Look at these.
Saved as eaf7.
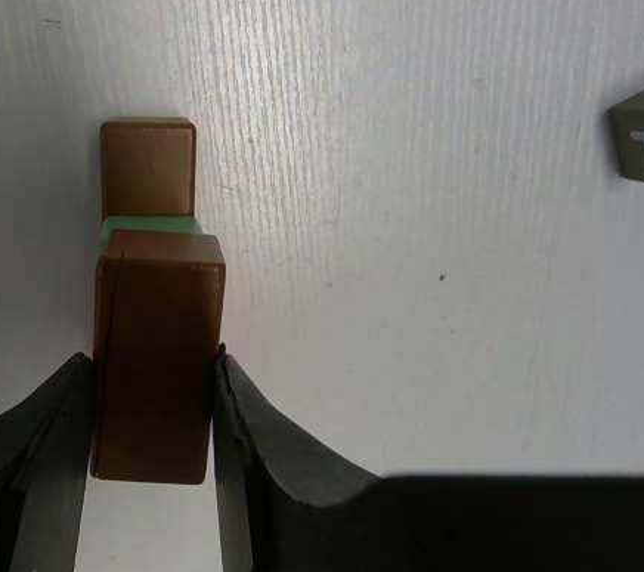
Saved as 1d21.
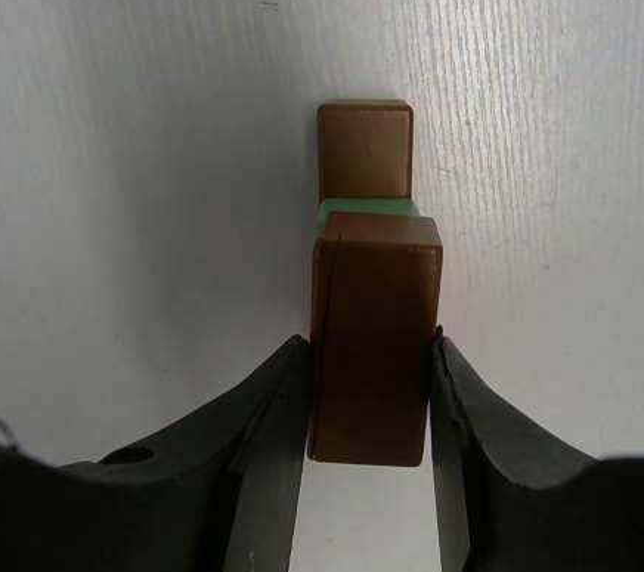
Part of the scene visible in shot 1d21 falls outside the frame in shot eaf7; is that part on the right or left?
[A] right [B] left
[B] left
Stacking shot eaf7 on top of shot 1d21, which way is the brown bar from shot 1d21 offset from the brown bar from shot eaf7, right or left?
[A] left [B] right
[B] right
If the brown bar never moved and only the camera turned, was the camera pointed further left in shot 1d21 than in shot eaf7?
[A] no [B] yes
[B] yes
